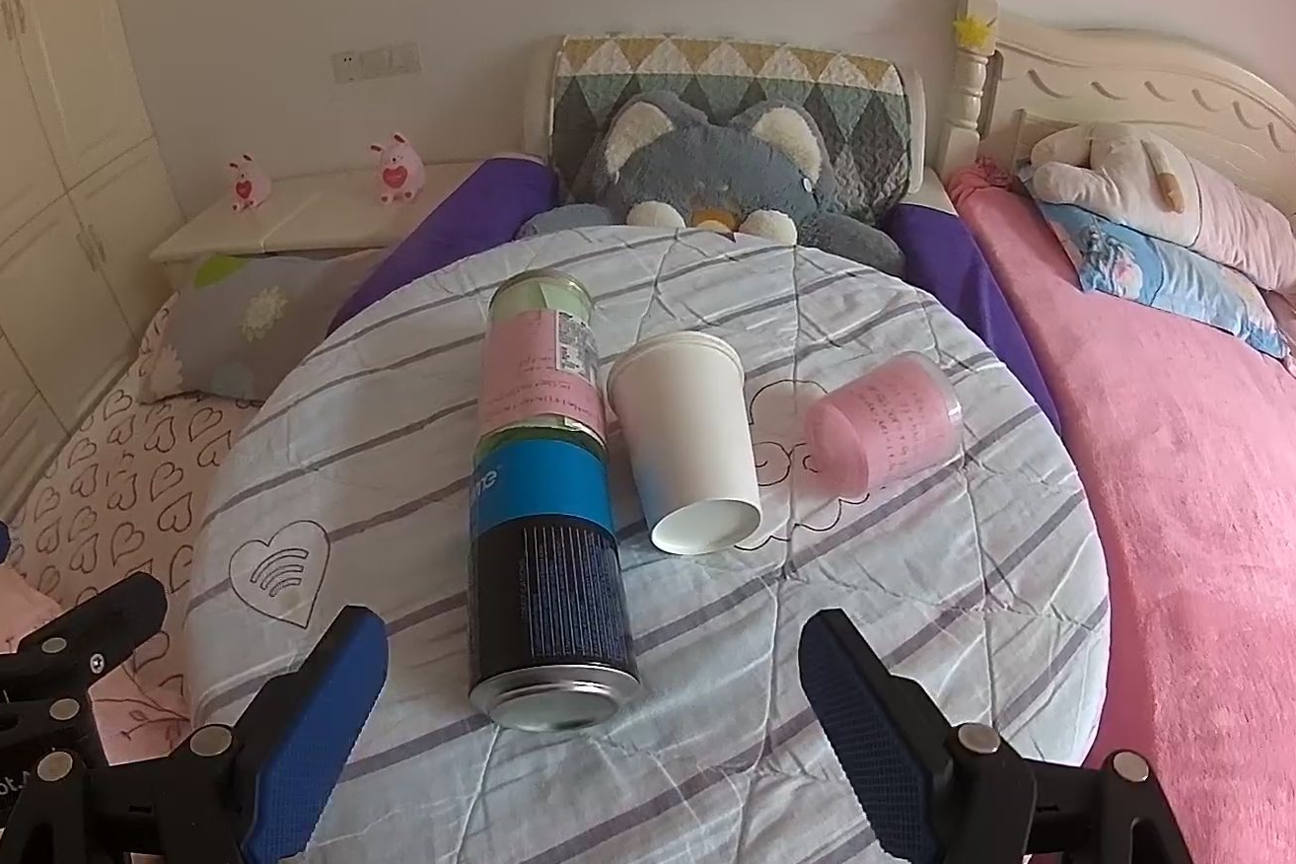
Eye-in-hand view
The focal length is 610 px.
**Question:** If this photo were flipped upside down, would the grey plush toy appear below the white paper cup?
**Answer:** Yes.

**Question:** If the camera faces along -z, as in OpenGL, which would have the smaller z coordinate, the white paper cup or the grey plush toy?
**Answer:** The grey plush toy.

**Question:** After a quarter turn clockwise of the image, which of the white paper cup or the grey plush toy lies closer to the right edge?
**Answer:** The grey plush toy.

